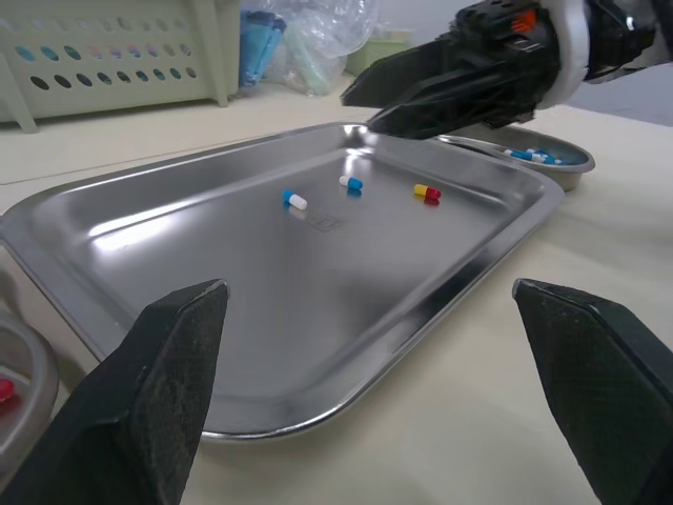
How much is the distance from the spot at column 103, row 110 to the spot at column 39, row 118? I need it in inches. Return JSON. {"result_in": 2.9}
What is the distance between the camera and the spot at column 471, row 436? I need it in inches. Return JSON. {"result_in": 5.5}
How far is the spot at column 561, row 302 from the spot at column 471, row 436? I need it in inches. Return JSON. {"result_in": 3.1}
